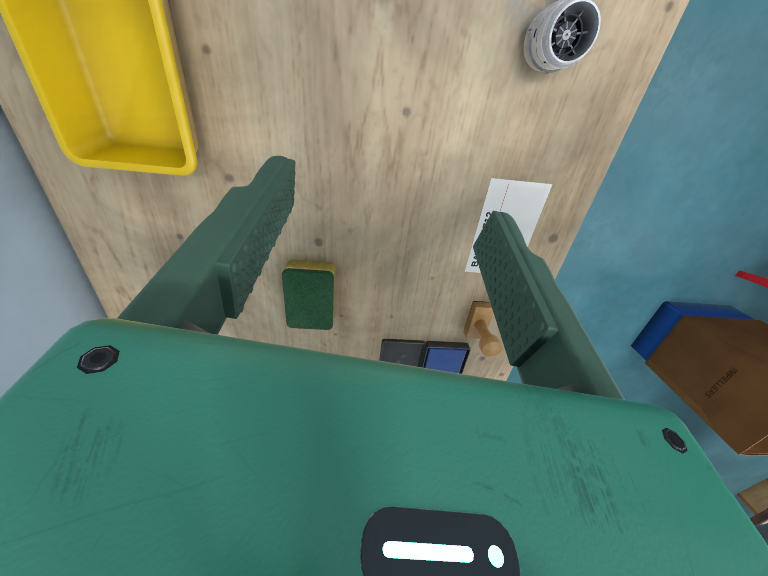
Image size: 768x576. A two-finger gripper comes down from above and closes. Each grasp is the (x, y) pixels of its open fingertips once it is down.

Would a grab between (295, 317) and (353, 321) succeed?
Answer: No

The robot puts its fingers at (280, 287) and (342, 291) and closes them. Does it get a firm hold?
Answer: Yes

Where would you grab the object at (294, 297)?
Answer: [[280, 289], [342, 293]]

